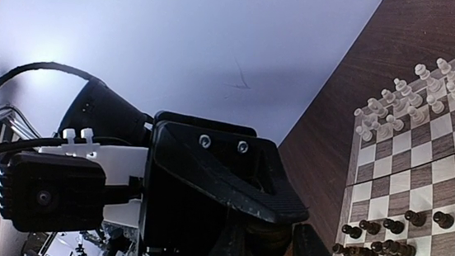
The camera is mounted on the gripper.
| the board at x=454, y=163 horizontal offset from tool tip (cm; positive means right) | 20.7 |
| end effector advance needed to reach the board (cm) | 13.3 |
